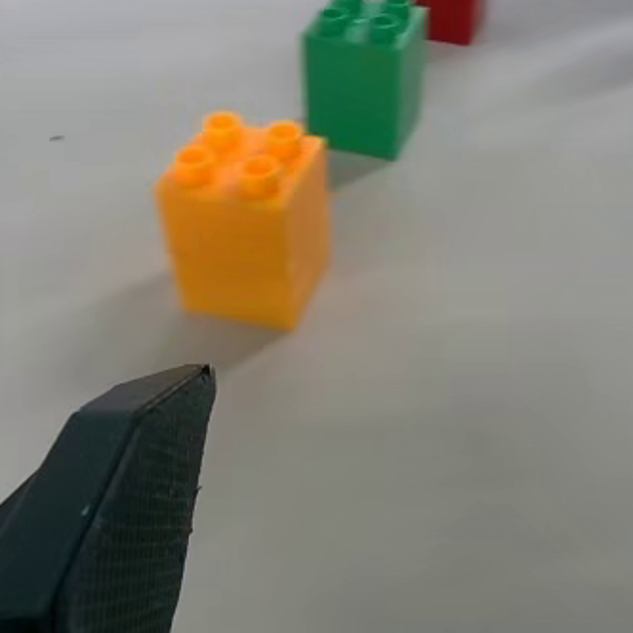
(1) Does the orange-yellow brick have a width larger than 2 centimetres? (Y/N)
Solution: Y
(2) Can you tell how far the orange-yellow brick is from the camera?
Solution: 16.8 centimetres
